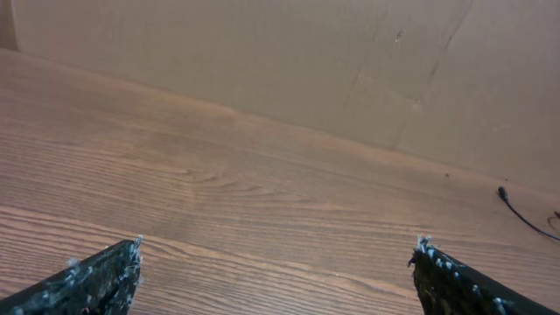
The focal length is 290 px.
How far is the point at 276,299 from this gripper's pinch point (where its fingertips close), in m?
0.197

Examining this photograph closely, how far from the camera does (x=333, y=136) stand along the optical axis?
0.625 m

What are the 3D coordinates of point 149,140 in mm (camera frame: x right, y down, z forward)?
(-200, -27, 428)

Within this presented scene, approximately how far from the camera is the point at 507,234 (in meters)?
0.467

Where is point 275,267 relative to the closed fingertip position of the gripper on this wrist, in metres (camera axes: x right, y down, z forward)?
(-0.006, 0.080, 0.200)

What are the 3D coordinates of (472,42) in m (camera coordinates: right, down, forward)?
(0.368, -0.223, 0.540)

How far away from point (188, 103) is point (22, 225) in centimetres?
35.9

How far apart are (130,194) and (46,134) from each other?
16.7 cm

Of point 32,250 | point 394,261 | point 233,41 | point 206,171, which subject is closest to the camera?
point 32,250

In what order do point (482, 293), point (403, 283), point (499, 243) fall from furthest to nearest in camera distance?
point (499, 243) > point (403, 283) > point (482, 293)

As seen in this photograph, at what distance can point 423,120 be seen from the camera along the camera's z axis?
0.621m

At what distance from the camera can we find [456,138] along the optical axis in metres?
0.640

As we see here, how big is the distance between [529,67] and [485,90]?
0.278 feet

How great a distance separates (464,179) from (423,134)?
0.422 ft

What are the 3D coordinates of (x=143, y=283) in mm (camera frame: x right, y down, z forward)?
(-120, 108, 245)

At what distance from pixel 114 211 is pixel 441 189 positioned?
0.546 meters

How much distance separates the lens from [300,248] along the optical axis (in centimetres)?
32.5

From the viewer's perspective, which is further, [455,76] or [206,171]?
[455,76]

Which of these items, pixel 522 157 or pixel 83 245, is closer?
pixel 83 245

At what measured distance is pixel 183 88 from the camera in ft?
1.965

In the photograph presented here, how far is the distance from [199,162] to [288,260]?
0.197 meters

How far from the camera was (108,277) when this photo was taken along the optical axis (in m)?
0.079

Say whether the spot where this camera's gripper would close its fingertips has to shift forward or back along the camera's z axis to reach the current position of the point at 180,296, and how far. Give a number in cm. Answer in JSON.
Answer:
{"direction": "forward", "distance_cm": 14.9}

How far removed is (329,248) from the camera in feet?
1.105

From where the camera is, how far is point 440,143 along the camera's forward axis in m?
0.647

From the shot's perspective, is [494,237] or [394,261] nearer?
[394,261]

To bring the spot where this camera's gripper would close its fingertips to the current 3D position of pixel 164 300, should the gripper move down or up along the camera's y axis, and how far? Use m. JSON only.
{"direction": "down", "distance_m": 0.086}
